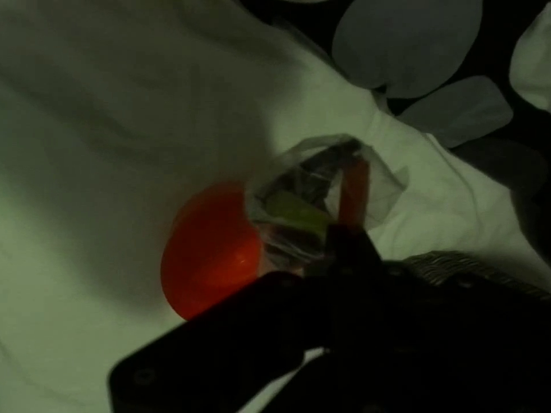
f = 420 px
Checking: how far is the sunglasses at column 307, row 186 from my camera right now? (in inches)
6.4 in
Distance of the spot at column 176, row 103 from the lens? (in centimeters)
30.3 cm
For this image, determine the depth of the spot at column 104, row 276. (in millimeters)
338 mm
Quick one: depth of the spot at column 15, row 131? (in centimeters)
28.6 cm
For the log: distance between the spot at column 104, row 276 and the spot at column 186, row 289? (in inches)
3.1 in
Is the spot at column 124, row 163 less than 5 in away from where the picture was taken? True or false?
False
